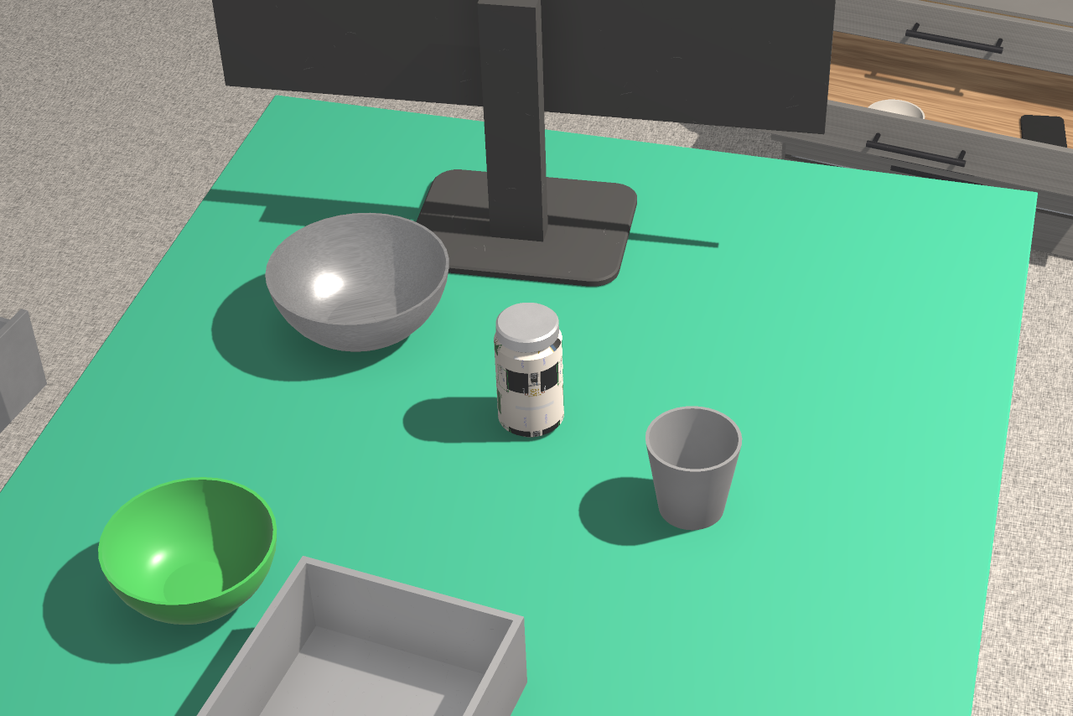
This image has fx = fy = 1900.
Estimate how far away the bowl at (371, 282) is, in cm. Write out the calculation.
True size ≈ 17.2 cm
Edge pixels: (266, 282), (446, 282)
Size in pixels = 446 - 266 = 180 px
Depth = focal length × true size / size in pixels = 1900 × 17.2 / 180 = 181.6 cm
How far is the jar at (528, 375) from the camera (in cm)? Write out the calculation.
True size ≈ 12.3 cm
Edge pixels: (527, 302), (530, 436)
Size in pixels = √((530 - 527)² + (436 - 302)²) = 134 px
Depth = focal length × true size / size in pixels = 1900 × 12.3 / 134 = 174.4 cm
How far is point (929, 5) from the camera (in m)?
3.050
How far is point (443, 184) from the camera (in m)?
2.009
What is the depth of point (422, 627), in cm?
149.7
